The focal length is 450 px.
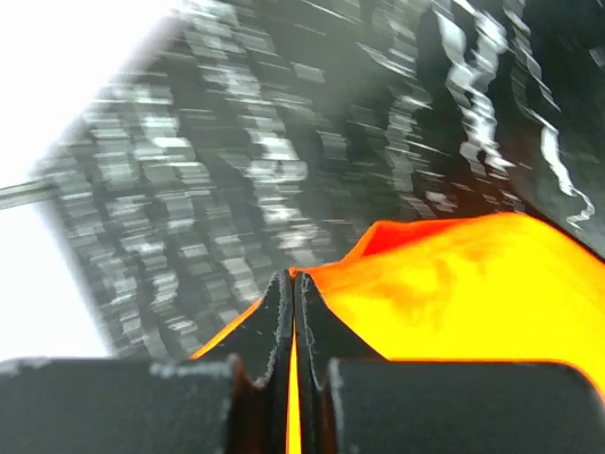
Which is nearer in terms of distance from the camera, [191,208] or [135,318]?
[191,208]

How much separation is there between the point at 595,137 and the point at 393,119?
14.4 centimetres

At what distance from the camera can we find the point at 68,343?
0.788 m

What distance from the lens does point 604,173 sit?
30.0cm

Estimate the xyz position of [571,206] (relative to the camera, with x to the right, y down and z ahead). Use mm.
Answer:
(192, -15, 317)

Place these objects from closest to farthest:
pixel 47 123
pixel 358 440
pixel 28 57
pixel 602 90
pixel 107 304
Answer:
pixel 358 440 → pixel 602 90 → pixel 28 57 → pixel 47 123 → pixel 107 304

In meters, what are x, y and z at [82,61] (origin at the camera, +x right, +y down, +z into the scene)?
(-0.243, -0.182, 0.482)

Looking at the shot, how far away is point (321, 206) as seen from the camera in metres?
0.435

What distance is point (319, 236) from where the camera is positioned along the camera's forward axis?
0.447 m

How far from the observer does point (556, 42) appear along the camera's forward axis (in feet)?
0.959

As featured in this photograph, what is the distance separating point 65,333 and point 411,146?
71.3 centimetres

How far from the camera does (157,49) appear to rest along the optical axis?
1.618 feet

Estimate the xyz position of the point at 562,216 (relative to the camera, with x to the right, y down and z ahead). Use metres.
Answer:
(0.188, -0.008, 0.322)

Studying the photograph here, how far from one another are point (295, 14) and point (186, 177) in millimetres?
231

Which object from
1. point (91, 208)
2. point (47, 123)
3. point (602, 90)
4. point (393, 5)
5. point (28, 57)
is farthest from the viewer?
point (91, 208)

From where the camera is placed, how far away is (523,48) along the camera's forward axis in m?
0.303

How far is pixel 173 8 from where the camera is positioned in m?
0.463

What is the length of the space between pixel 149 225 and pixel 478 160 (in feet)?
1.408

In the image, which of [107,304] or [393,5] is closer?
[393,5]

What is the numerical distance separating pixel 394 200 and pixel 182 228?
0.290 metres

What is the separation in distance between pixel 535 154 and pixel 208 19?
0.330m

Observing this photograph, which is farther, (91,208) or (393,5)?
(91,208)

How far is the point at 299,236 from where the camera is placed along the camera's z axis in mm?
461
